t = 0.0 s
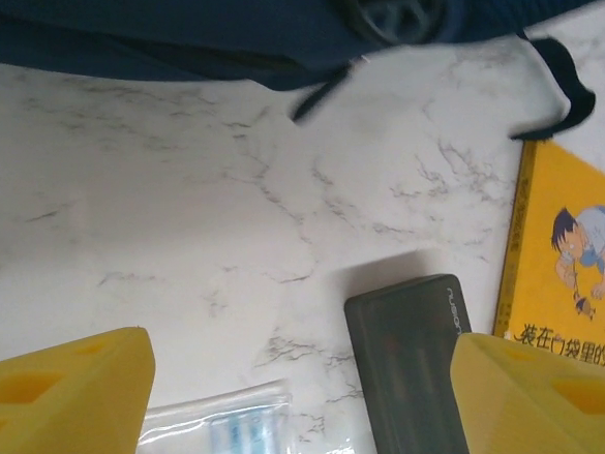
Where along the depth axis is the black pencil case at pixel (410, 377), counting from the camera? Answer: 218 millimetres
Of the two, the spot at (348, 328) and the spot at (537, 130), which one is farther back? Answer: the spot at (537, 130)
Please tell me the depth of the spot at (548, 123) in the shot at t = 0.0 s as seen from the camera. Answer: 339 millimetres
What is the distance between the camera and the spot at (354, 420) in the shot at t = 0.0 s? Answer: 226 millimetres
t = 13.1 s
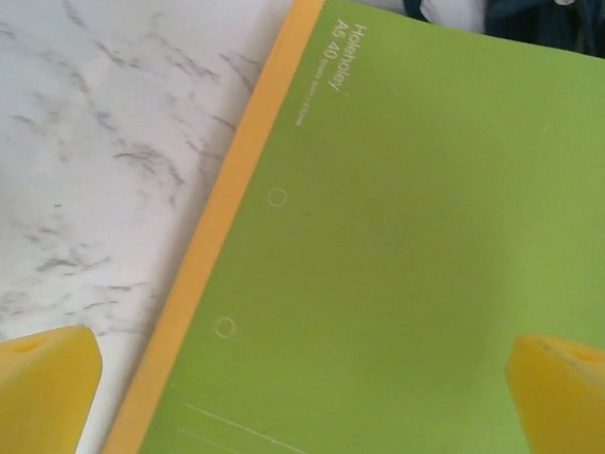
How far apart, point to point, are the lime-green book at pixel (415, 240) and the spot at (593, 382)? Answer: 64 millimetres
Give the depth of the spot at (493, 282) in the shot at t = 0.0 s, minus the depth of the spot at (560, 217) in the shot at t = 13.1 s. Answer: 157 millimetres
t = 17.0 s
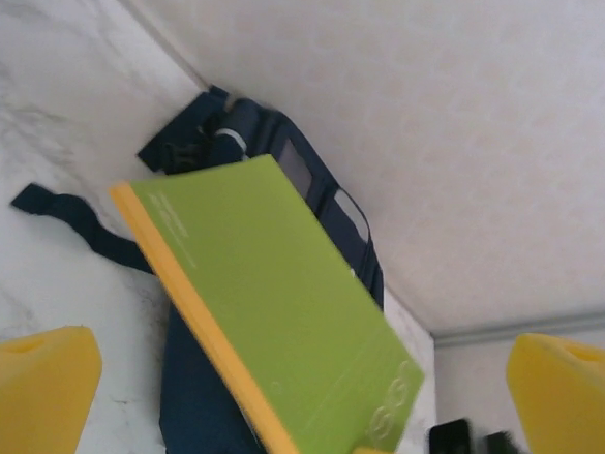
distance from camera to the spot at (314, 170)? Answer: 579 millimetres
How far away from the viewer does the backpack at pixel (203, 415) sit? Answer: 295 millimetres
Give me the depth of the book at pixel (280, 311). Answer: 212 millimetres
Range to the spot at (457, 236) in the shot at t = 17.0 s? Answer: 683 millimetres
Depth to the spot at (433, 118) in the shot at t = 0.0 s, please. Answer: 287 millimetres
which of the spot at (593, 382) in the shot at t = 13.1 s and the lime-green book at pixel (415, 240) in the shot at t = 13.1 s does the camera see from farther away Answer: the lime-green book at pixel (415, 240) in the shot at t = 13.1 s
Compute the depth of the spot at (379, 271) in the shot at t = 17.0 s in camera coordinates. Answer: 662 millimetres
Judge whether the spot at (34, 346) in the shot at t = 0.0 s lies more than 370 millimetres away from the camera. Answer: no
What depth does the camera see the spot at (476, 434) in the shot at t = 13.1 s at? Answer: 119 millimetres
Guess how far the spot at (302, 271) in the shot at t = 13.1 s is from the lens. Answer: 127 millimetres
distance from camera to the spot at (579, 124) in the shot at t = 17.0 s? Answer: 499 millimetres
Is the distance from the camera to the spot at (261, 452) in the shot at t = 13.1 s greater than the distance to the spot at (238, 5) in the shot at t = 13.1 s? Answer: no
